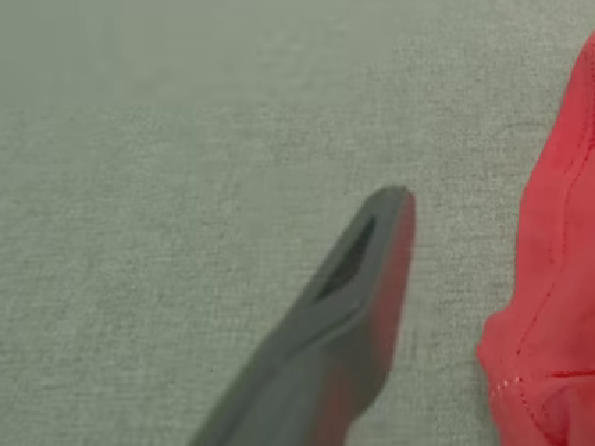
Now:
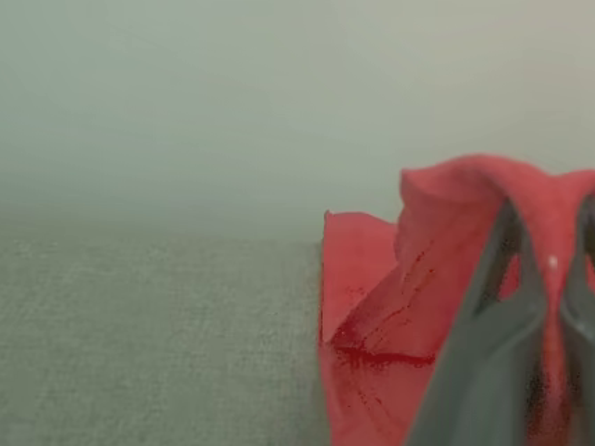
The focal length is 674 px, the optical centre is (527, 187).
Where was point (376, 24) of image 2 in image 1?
out of view
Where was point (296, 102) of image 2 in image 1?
out of view
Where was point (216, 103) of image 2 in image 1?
out of view
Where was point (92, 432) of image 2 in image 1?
out of view
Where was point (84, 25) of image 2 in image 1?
out of view
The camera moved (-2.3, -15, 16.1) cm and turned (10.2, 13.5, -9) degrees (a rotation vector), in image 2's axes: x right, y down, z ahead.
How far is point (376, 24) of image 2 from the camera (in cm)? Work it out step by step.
Same point in image 1: out of view, so can't triangulate
Depth ≈ 42.0 cm
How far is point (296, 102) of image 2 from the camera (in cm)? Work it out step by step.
Same point in image 1: out of view, so can't triangulate
Depth ≈ 43.4 cm
